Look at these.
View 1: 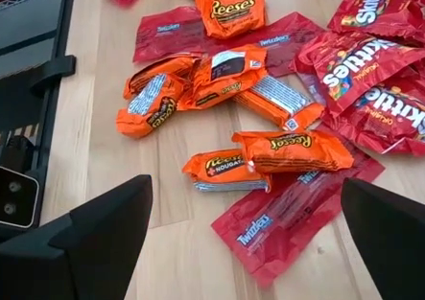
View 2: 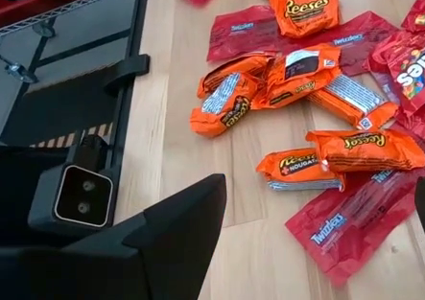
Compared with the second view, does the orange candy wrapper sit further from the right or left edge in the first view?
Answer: right
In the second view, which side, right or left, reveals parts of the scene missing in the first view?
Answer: left
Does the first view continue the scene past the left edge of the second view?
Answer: no
